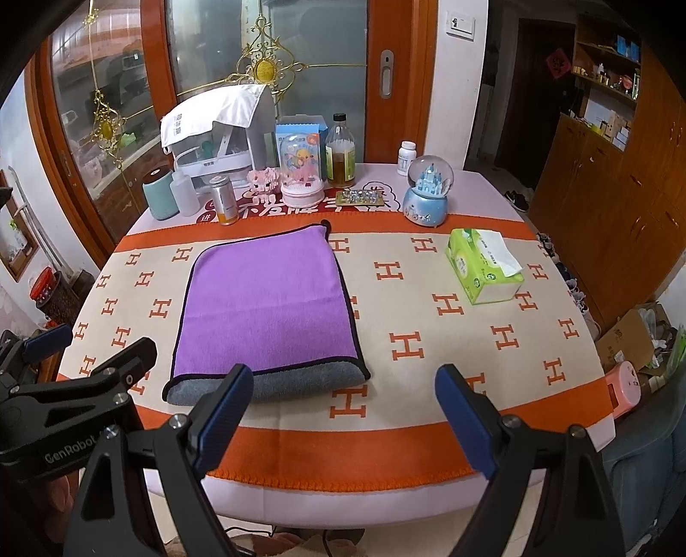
Measured from the camera, the farther of the green tissue pack at x=485, y=266 and the bottle at x=341, y=154 is the bottle.
Measured from the camera, the farther of the snow globe at x=429, y=193 and the spot at x=307, y=155 is the spot at x=307, y=155.
Measured from the camera, the farther of the spot at x=543, y=192 and the spot at x=262, y=228 is the spot at x=543, y=192.
The bottle at x=341, y=154 and the covered white appliance at x=215, y=129 are 0.351 m apart.
The depth of the can at x=225, y=199 is 0.519 m.
The depth of the domed toy at x=302, y=172 exceeds that of the spot at x=224, y=360 by 0.214 m.
From the lens, the covered white appliance at x=215, y=129 is about 0.529 m away.
The image puts the teal canister at x=160, y=193 at a depth of 0.544 m.
